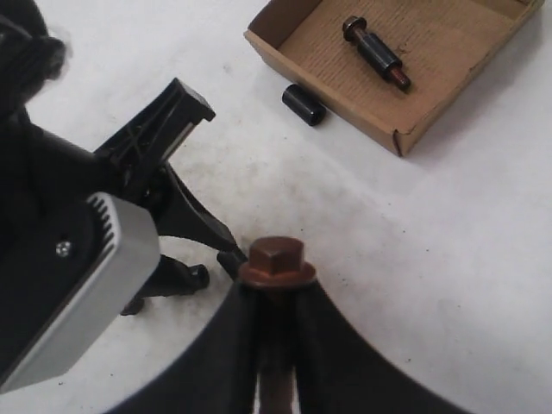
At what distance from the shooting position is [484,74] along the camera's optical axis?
0.298 m

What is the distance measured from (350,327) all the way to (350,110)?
21.3 centimetres

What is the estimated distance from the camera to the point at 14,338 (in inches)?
4.90

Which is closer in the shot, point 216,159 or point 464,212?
point 464,212

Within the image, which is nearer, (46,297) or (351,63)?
(46,297)

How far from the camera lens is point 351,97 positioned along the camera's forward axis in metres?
0.326

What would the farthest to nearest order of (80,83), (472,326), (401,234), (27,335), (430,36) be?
(80,83) → (430,36) → (401,234) → (472,326) → (27,335)

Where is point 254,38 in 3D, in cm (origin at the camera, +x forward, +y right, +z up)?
(32.8, -1.7, 11.6)

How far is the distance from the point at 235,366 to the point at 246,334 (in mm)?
12

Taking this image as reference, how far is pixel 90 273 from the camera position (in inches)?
4.97

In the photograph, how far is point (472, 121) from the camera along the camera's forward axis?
0.951 feet

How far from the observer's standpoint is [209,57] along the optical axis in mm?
392

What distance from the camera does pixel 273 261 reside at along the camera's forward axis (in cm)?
10.5

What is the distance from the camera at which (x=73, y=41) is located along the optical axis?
466 millimetres

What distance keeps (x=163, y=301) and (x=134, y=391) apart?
0.065m

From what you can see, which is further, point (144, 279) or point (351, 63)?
point (351, 63)

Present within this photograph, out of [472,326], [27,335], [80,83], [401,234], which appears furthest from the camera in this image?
[80,83]

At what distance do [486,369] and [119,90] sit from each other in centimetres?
38.0

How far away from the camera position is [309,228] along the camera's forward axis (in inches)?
11.99

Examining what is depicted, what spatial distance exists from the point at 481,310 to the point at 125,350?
251 mm

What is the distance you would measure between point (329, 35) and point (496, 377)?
27.0cm

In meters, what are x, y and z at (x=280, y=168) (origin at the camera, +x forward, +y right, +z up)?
(0.328, 0.003, 0.015)

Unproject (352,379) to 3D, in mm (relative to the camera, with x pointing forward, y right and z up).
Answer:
(69, 12, -31)
